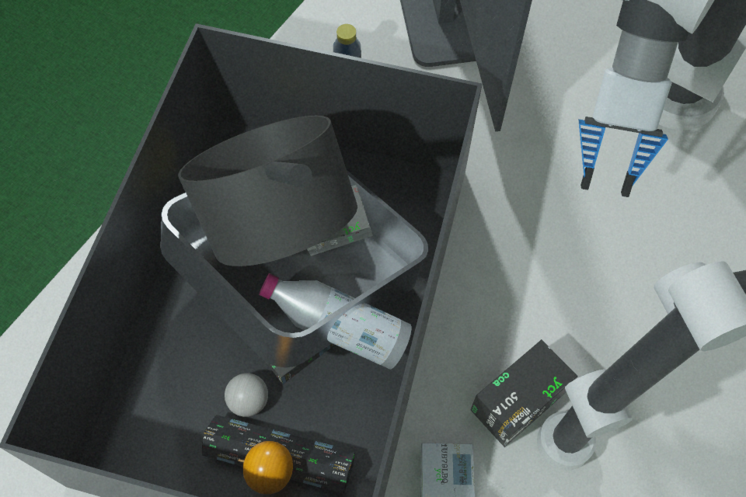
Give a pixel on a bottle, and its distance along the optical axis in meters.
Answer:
(350, 328), 1.029 meters

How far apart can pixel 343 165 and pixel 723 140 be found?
2.166 feet

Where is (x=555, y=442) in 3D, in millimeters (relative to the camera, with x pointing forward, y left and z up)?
(1063, -233, -248)

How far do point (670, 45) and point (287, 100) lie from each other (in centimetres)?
55.7

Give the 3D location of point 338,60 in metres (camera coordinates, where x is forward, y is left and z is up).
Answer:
(1.122, 0.047, 0.253)

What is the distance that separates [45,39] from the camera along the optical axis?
241.6 cm

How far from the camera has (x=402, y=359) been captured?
115.0 centimetres

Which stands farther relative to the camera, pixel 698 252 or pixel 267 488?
pixel 698 252

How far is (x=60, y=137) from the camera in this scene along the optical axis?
2262 mm

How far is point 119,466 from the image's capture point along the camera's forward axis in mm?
1083

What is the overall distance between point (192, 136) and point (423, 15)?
0.470m

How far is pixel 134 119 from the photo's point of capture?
2.291 m

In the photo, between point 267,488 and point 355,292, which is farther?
point 355,292

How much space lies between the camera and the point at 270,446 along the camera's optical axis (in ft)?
3.275

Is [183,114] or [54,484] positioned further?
[183,114]

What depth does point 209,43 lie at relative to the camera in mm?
1161

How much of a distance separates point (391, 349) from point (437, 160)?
358mm

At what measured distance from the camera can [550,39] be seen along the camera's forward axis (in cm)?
141.1
